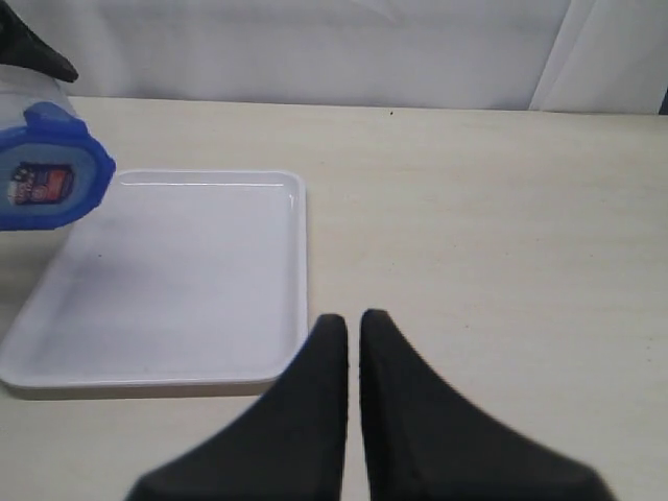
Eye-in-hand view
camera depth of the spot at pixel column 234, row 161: 56.1 cm
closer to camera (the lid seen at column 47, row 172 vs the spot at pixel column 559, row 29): the lid seen at column 47, row 172
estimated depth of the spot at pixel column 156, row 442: 29.5 cm
